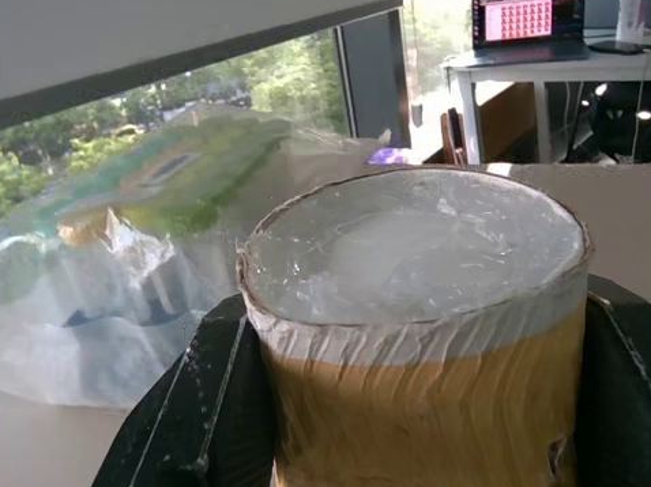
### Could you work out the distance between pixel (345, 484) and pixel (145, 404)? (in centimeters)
around 2.9 centimeters

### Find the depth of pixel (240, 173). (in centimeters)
around 37.0 centimeters

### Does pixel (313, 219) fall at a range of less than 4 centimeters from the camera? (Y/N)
N

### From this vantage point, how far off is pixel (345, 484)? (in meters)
around 0.072 meters

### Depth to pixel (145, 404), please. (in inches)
around 2.7 inches

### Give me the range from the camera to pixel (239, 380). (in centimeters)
around 7.2 centimeters

